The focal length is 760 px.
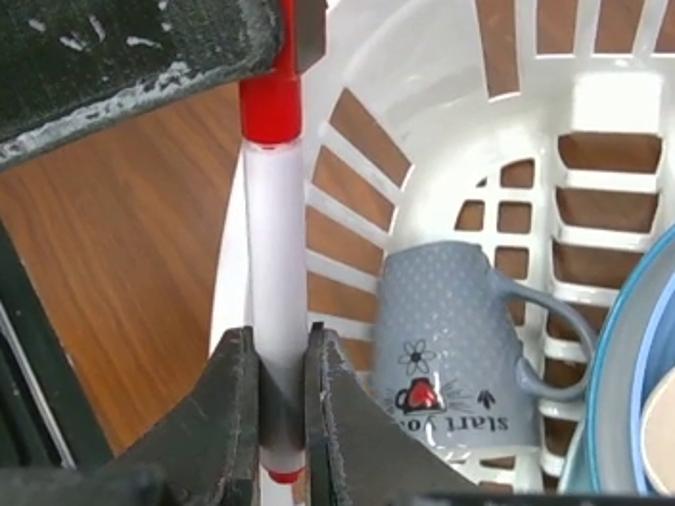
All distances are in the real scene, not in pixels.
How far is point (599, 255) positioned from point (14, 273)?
329mm

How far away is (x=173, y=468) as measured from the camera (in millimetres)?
78

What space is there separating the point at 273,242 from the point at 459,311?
7.94 inches

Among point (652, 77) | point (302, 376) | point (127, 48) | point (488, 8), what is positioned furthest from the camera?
point (488, 8)

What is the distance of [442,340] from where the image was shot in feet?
0.99

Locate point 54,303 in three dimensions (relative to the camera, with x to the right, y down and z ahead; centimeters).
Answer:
(-16.6, 3.0, 43.2)

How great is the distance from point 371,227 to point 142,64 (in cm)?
23.5

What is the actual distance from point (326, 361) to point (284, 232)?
2.1 cm

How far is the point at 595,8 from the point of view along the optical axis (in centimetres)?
27.4

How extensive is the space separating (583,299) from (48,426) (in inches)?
11.65

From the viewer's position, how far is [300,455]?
13.2 centimetres

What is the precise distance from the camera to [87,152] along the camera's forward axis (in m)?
0.44

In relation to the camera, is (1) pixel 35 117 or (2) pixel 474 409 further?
(2) pixel 474 409

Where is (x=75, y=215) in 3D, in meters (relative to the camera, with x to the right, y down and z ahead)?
(-0.155, -0.022, 0.438)

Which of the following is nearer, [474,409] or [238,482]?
[238,482]

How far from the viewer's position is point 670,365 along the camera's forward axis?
0.856 ft

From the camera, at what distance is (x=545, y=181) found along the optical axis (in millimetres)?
361

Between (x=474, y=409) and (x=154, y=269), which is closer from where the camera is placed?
(x=474, y=409)

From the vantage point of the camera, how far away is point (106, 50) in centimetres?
9.5

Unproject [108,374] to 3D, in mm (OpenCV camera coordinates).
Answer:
(-129, 68, 416)

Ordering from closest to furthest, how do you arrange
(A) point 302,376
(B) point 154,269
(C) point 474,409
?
(A) point 302,376 → (C) point 474,409 → (B) point 154,269

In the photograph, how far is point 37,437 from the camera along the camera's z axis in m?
0.41

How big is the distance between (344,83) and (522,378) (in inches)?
5.34
